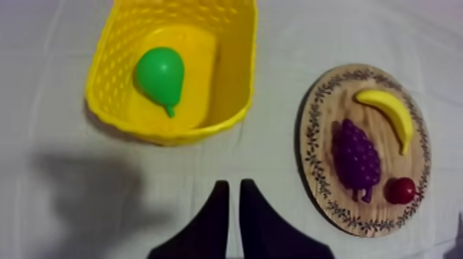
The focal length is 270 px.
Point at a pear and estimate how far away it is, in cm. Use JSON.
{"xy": [159, 74], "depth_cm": 34.0}
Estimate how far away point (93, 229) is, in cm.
32.8
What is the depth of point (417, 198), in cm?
42.5
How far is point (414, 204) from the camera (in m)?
0.421
